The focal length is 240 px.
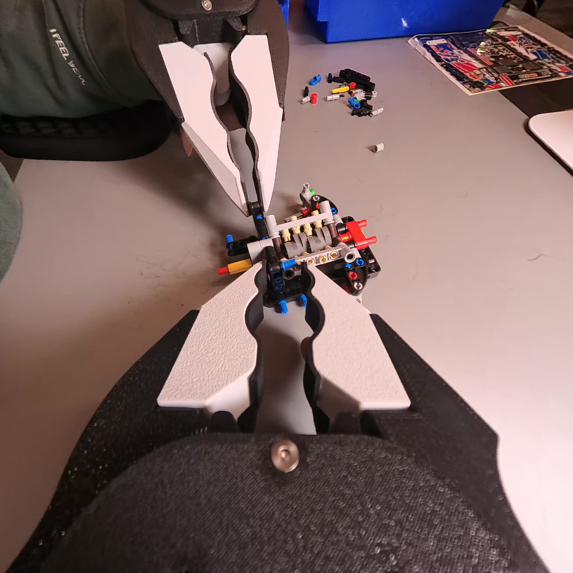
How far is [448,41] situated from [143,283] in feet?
1.793

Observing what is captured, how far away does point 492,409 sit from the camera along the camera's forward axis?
14.3 cm

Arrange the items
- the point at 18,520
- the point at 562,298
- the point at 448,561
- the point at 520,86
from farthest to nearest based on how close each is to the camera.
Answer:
the point at 520,86, the point at 562,298, the point at 18,520, the point at 448,561

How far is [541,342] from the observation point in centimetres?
16.1

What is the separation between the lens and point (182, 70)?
0.459ft

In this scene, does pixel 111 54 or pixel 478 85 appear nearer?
pixel 111 54

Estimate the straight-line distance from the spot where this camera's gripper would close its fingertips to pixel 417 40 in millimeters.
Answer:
461

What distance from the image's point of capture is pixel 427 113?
0.933 ft

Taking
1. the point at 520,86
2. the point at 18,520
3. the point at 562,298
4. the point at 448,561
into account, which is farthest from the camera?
the point at 520,86

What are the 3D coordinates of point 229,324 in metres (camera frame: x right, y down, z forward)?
(-0.021, 0.014, 0.088)

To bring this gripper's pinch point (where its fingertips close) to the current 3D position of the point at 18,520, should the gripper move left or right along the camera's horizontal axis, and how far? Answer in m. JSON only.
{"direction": "left", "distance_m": 0.136}

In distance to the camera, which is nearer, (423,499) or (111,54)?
(423,499)

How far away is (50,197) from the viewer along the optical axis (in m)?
0.228

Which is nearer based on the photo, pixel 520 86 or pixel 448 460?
pixel 448 460

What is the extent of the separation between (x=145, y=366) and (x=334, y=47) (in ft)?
1.638

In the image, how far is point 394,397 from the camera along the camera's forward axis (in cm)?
6.4

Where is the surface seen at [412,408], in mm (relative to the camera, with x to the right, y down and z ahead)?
(33, 32, 62)

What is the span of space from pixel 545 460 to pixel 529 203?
207 mm

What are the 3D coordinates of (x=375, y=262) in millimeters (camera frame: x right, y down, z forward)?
(64, -17, 174)

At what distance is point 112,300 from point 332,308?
16.9cm

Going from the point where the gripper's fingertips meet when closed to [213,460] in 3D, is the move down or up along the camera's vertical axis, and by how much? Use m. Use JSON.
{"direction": "down", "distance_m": 0.050}

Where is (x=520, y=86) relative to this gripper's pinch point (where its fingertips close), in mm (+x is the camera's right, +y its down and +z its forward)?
(298, -241, 155)

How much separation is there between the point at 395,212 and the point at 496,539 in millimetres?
214

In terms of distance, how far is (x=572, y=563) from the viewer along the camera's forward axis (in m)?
0.113

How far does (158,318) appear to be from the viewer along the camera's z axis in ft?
0.564

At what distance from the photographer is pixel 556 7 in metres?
2.096

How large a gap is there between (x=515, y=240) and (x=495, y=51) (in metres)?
0.363
